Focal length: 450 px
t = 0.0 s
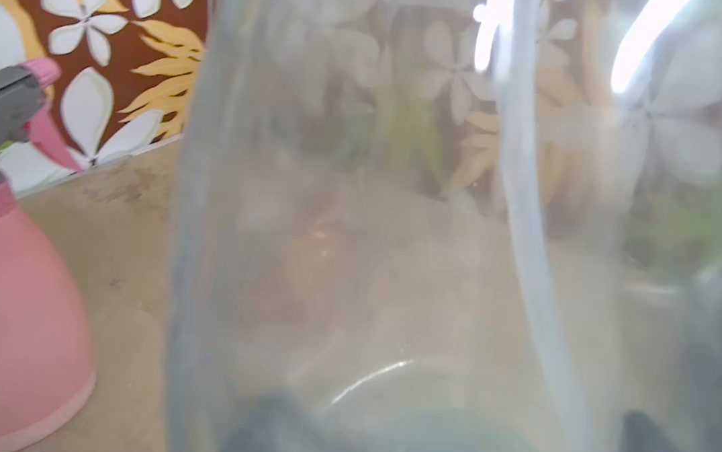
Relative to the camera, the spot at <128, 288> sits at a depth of 46 cm.
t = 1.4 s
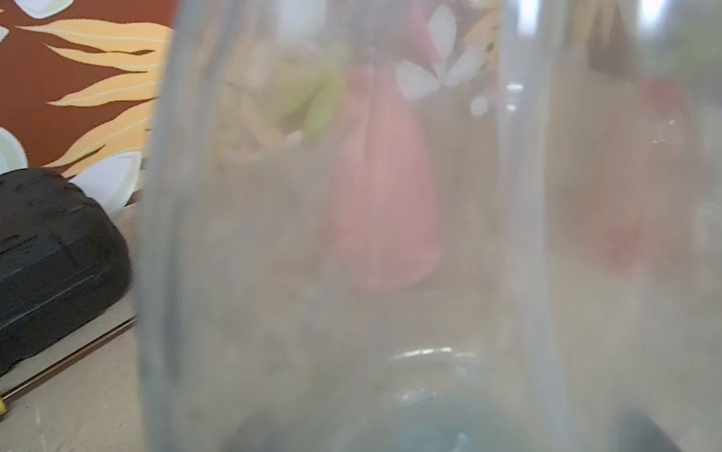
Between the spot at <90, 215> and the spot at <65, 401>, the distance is 11 cm.
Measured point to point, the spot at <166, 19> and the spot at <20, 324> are 27 cm apart.
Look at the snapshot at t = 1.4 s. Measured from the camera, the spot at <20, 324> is 32 cm away.
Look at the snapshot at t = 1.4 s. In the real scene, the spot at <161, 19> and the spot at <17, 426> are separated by 32 cm, point to point.
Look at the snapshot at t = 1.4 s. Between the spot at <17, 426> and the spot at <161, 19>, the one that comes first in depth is the spot at <17, 426>.
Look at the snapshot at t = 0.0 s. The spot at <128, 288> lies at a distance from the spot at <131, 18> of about 37 cm.
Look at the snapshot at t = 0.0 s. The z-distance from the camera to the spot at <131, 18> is 64 cm.
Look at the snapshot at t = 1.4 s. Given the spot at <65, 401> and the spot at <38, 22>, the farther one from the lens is the spot at <38, 22>.
